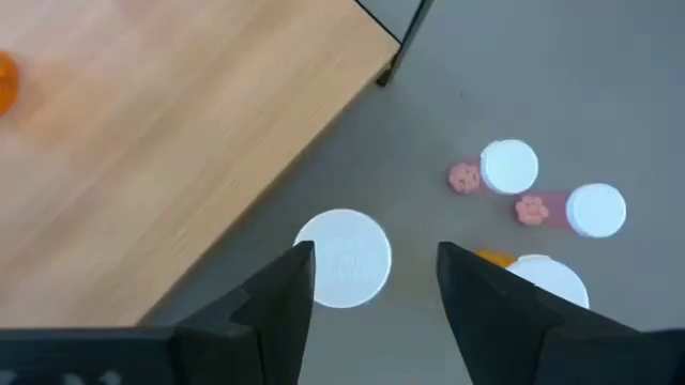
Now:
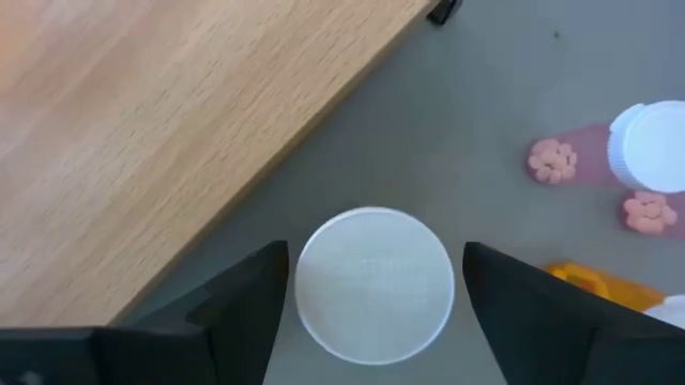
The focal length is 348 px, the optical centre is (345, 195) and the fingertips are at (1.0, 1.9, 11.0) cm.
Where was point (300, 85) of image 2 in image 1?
[289, 133]
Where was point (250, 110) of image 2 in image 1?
[255, 153]
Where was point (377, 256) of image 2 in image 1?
[343, 242]
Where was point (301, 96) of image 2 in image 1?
[290, 141]
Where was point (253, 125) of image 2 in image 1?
[257, 162]
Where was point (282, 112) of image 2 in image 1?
[276, 152]
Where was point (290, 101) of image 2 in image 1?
[282, 144]
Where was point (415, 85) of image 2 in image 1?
[368, 128]
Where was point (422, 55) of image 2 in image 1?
[372, 107]
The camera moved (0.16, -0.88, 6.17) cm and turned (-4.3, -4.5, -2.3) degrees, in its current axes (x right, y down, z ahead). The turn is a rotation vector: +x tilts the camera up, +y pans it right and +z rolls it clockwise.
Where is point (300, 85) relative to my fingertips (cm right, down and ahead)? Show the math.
In image 1: (289, 133)
Lens distortion: small
With the camera's turn undone = (289, 133) rotated by (4.3, 4.5, 2.3) degrees = (319, 105)
Disparity in y = 105 - 85 = 20 px
Pixels from centre = 105 - 195 = -90 px
Depth = (focal length * move down - pixels from centre * move ahead) / disparity = (348 * (-0.88) - (-90) * 6.17) / 20 = (-306.24 - (-555.3)) / 20 = 249.06 / 20 = 12.5 cm
Right of the camera = (x - centre x) * depth / focal length = (300 - 345) * 12.5 / 348 = -1.6 cm
Down from the camera = (y - centre y) * depth / focal length = (85 - 195) * 12.5 / 348 = -4.0 cm
Offset = (right, down, depth) - fingertips = (-1.6, -4.0, 12.5) - (1.0, 1.9, 11.0) = (-2.6, -5.9, 1.5) cm
Would closing now pinch that exact spot? no
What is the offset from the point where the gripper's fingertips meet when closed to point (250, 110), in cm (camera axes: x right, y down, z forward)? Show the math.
In image 1: (255, 153)
Lens distortion: small
With the camera's turn undone = (255, 153) rotated by (4.3, 4.5, 2.3) degrees = (285, 124)
Disparity in x = 285 - 250 = 35 px
Pixels from centre = 285 - 345 = -60 px
Depth = (focal length * move right - pixels from centre * move ahead) / disparity = (348 * 0.16 - (-60) * 6.17) / 35 = (55.68 - (-370.2)) / 35 = 425.88 / 35 = 12.2 cm
Right of the camera = (x - centre x) * depth / focal length = (250 - 345) * 12.2 / 348 = -3.3 cm
Down from the camera = (y - centre y) * depth / focal length = (110 - 195) * 12.2 / 348 = -3.0 cm
Offset = (right, down, depth) - fingertips = (-3.3, -3.0, 12.2) - (1.0, 1.9, 11.0) = (-4.3, -4.9, 1.2) cm
Would closing now pinch that exact spot? no
